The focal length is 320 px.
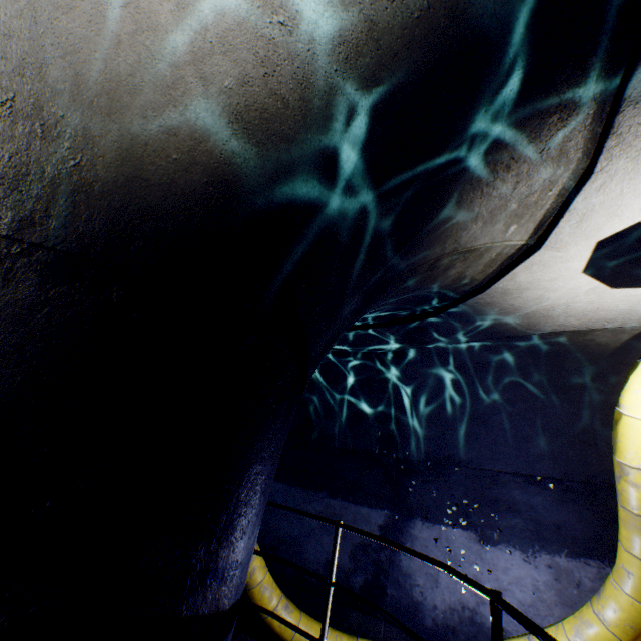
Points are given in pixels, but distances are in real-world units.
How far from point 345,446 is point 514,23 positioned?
6.64 m

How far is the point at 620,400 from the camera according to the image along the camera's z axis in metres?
3.25

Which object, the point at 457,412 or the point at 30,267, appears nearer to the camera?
the point at 30,267

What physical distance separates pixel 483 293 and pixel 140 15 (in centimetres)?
351

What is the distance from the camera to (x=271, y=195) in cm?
160

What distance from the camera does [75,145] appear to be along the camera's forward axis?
4.38 feet

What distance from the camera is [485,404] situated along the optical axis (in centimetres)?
524

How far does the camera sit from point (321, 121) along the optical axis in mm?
1571

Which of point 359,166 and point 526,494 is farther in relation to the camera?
point 526,494

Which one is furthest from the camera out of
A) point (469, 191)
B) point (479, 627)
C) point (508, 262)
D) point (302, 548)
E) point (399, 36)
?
point (302, 548)

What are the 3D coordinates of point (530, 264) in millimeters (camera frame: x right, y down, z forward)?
(1965, -521, 3002)

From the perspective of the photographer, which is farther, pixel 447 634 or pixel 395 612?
pixel 395 612

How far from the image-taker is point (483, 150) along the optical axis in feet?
6.54

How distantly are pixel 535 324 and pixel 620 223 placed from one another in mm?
1681

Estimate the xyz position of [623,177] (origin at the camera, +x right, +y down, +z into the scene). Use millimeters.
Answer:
(2000, -942, 2115)

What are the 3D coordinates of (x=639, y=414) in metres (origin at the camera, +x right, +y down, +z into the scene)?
(3.06, 0.90, 3.07)

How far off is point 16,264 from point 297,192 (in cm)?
124

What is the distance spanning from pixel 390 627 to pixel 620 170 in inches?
263

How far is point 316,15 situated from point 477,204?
157cm

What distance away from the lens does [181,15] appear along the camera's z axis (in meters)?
1.30

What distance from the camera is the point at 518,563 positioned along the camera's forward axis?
180 inches

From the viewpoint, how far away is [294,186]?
5.38ft

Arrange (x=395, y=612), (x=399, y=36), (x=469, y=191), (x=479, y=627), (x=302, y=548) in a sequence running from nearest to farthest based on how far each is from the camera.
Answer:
(x=399, y=36), (x=469, y=191), (x=479, y=627), (x=395, y=612), (x=302, y=548)
